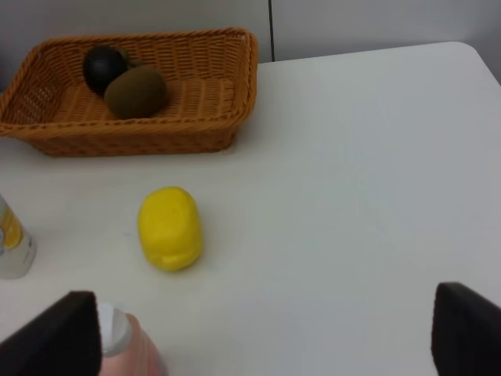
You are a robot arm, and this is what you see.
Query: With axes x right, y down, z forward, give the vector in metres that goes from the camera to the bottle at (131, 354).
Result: [-0.077, 0.105, 0.304]
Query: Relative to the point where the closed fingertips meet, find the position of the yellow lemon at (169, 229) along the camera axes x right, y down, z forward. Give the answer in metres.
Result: [-0.074, 0.005, 0.289]
